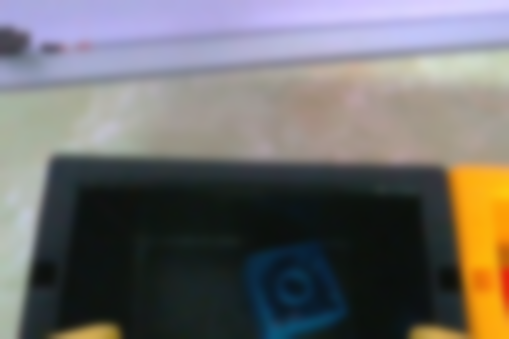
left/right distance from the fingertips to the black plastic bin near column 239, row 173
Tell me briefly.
I'd say 8 mm left.
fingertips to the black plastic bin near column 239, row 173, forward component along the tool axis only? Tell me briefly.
I'd say 38 mm.
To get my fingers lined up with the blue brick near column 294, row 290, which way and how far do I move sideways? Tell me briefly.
I'd say 12 mm right.
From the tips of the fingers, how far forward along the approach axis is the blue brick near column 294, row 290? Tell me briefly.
About 58 mm.
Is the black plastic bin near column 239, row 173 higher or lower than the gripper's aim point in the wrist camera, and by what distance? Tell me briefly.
A correction of 20 mm up.
